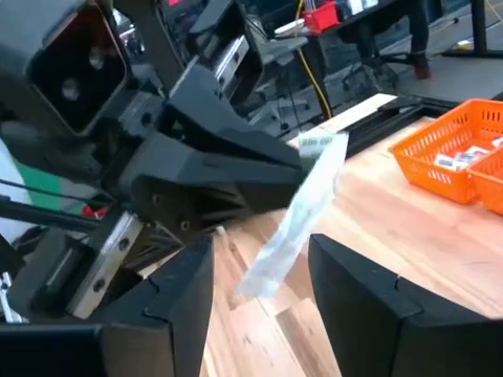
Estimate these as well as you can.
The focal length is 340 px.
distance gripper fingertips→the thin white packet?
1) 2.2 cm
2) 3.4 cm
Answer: 1
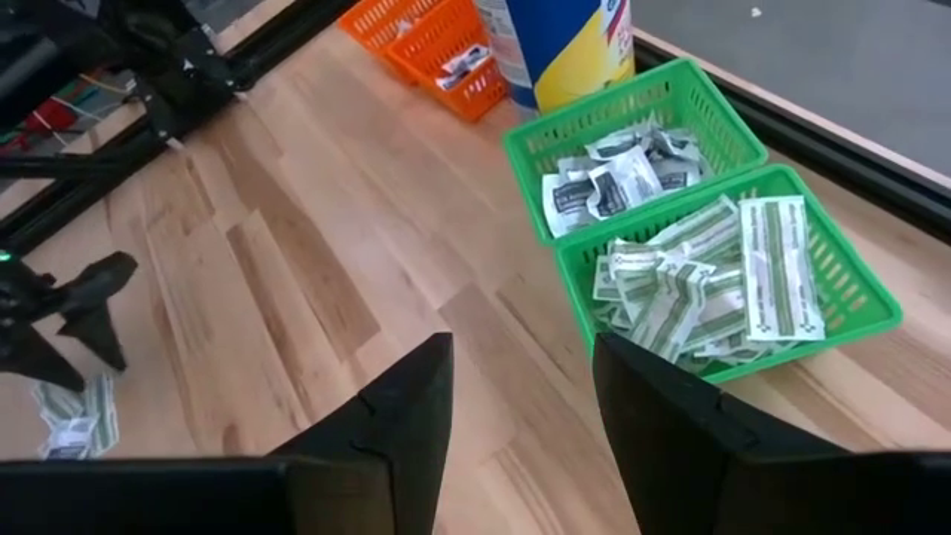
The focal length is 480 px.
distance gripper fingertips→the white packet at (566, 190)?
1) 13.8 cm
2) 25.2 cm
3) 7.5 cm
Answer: 2
